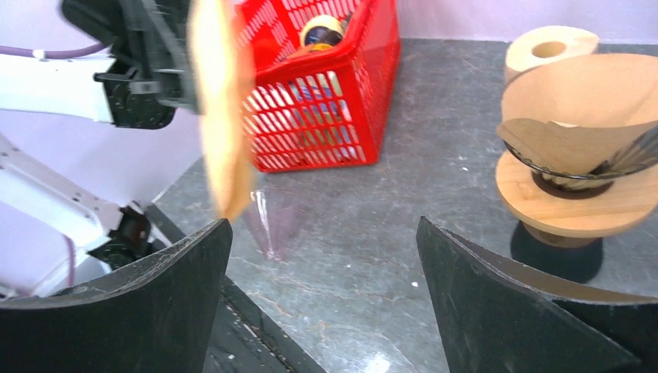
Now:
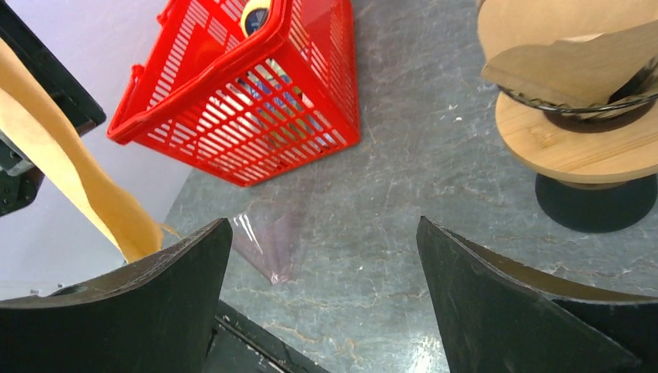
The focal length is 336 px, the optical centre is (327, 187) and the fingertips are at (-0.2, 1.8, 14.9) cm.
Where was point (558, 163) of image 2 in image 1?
[533, 212]
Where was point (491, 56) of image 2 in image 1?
[506, 119]
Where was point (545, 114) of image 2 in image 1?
[532, 175]
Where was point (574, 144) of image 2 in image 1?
[547, 202]
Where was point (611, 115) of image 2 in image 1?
[577, 186]
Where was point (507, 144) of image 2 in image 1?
[499, 192]
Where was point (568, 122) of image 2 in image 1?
[545, 185]
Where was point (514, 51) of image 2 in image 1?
[522, 121]
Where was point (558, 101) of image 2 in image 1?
[543, 165]
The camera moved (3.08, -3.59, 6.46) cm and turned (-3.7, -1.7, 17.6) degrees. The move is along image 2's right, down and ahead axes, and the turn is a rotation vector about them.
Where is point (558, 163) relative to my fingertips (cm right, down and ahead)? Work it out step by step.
Match in image 1: (533, 212)
Lens distortion: small
With the camera's turn undone = (533, 212) rotated by (3.7, 1.7, -17.6) degrees = (542, 125)
Parallax in y = 125 - 163 = -38 px
Pixels from centre = 125 - 187 = -62 px
Depth = (focal length * move down - pixels from centre * move ahead) / parallax = (336 * (-3.59) - (-62) * 6.46) / (-38) = (-1206.24 - (-400.52)) / (-38) = -805.72 / (-38) = 21.2 cm
Right of the camera ≈ 14.7 cm
Down from the camera ≈ -1.5 cm
Offset = (right, down, depth) - fingertips = (14.7, -1.5, 21.2) - (-0.2, 1.8, 14.9) = (14.9, -3.3, 6.3) cm
Between the fingers? no
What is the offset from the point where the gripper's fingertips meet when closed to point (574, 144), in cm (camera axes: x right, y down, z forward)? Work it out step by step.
Match in image 1: (547, 202)
Lens distortion: small
With the camera's turn undone = (547, 202) rotated by (3.7, 1.7, -17.6) degrees = (553, 110)
Parallax in y = 110 - 144 = -34 px
Pixels from centre = 110 - 187 = -77 px
Depth = (focal length * move down - pixels from centre * move ahead) / parallax = (336 * (-3.59) - (-77) * 6.46) / (-34) = (-1206.24 - (-497.42)) / (-34) = -708.82 / (-34) = 20.8 cm
Right of the camera ≈ 15.5 cm
Down from the camera ≈ -2.7 cm
Offset = (right, down, depth) - fingertips = (15.5, -2.7, 20.8) - (-0.2, 1.8, 14.9) = (15.7, -4.5, 5.9) cm
Between the fingers? no
